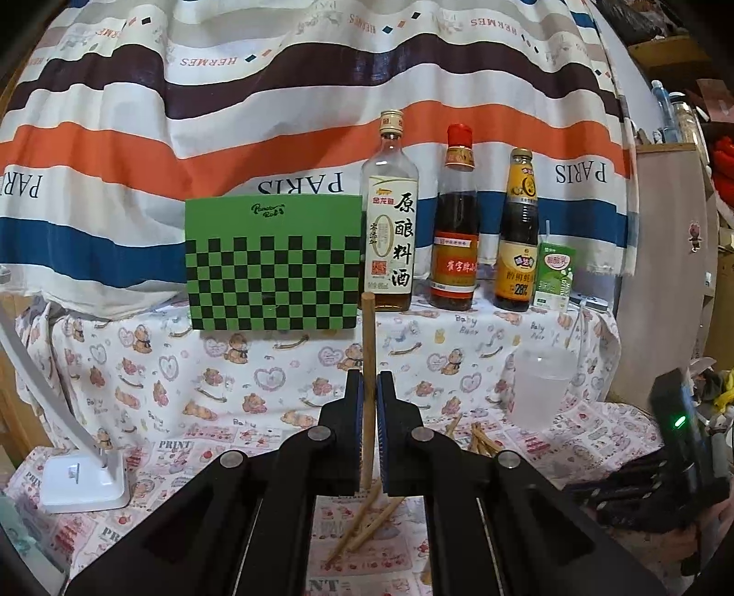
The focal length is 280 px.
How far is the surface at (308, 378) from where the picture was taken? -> 31.2 centimetres.
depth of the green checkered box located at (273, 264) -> 25.0 centimetres.
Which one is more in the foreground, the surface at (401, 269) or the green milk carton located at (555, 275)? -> The surface at (401, 269).
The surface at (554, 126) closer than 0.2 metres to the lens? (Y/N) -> N.
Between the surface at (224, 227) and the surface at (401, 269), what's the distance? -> 20.3 centimetres.
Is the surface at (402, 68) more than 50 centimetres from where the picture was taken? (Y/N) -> N.
